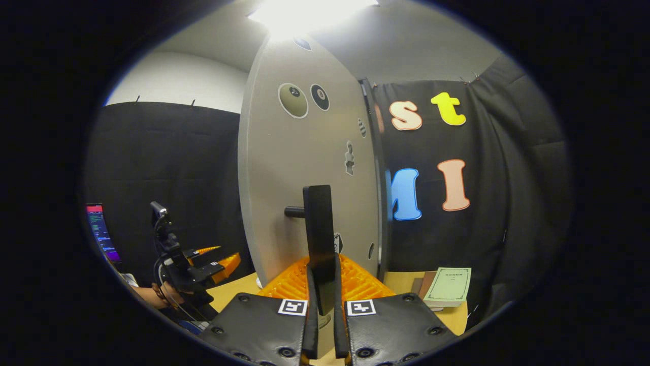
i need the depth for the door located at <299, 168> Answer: 6.1 inches
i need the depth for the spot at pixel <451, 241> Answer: 25.0 inches
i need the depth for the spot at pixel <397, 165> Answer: 31.9 inches
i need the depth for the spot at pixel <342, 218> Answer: 8.8 inches
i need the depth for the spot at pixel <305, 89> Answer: 6.8 inches
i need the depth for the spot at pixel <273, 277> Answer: 4.4 inches
